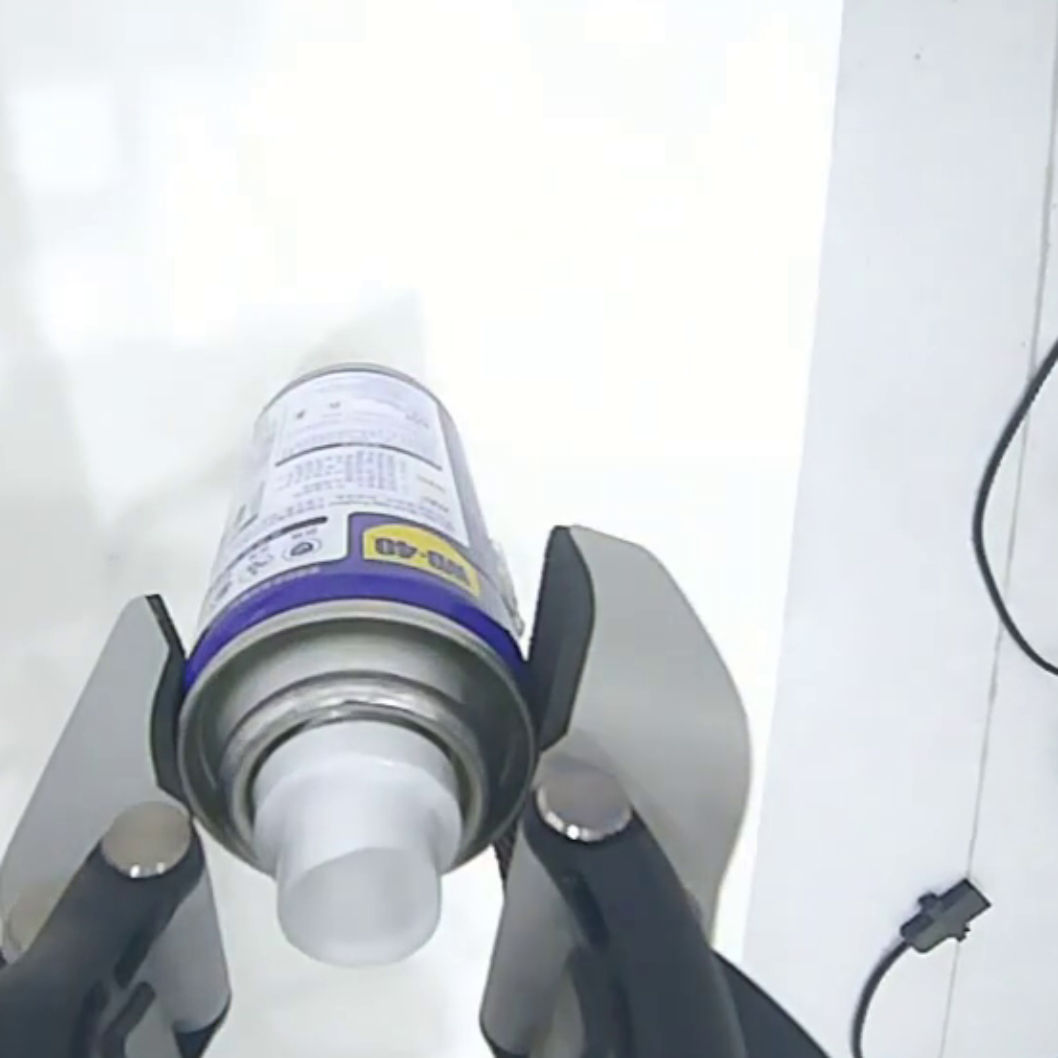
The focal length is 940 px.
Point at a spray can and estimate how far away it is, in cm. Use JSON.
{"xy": [355, 721], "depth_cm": 10.3}
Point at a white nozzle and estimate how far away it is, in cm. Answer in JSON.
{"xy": [355, 813], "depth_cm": 9.7}
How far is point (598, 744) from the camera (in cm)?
9.4
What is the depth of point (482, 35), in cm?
17.8
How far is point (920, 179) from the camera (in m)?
0.74
